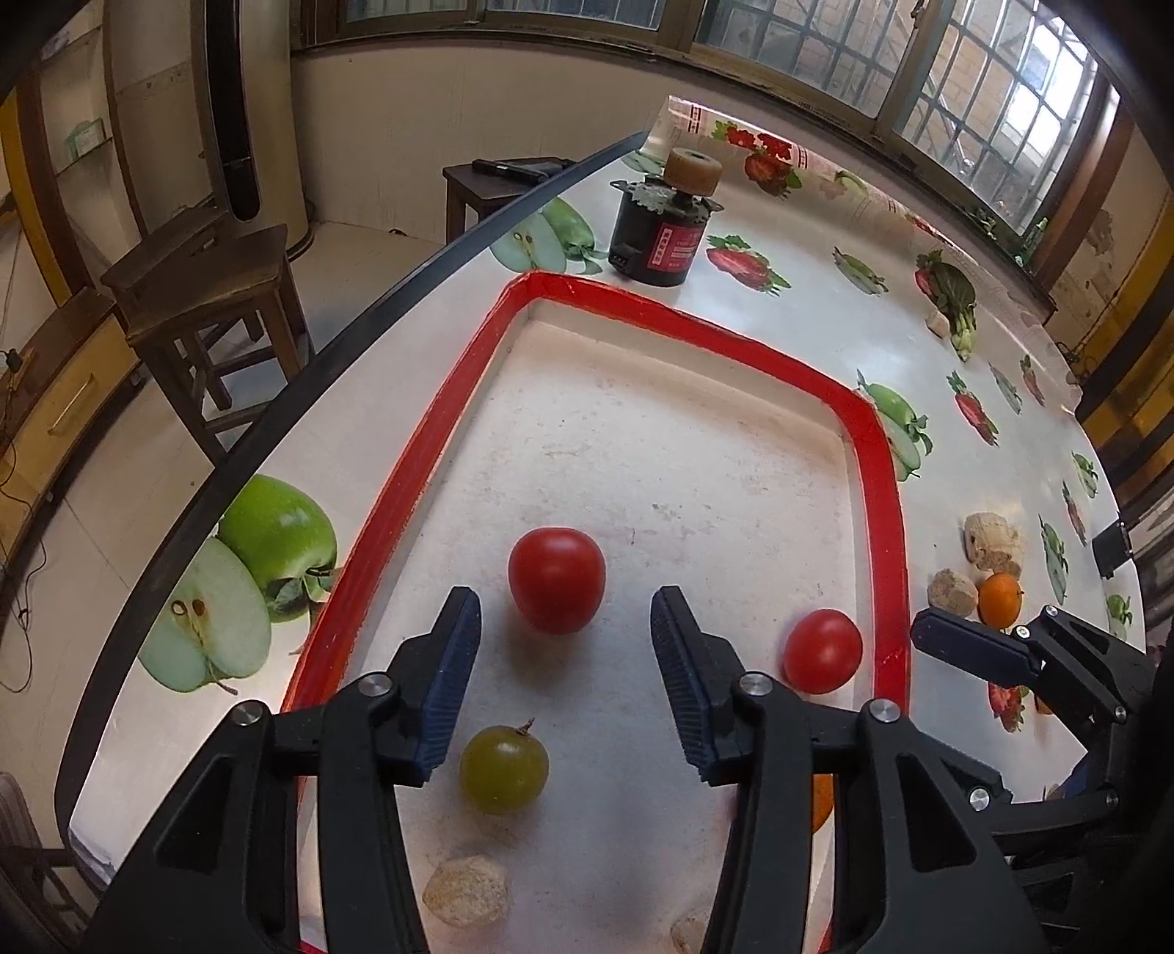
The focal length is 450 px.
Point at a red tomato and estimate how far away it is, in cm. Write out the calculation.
Position in the image: (558, 579)
Opposite edges: (556, 527), (556, 635)
Apparent size = 635 − 527 = 108 px
Real size ≈ 3.4 cm
Depth = focal length × real size ÷ apparent size = 450 × 3.4 ÷ 108 = 14.2 cm
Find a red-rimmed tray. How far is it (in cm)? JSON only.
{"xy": [877, 469], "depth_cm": 19.3}
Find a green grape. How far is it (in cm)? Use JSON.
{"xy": [505, 767], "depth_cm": 10.5}
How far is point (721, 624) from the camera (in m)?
0.159
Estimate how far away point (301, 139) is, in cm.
121.3
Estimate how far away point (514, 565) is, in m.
0.137
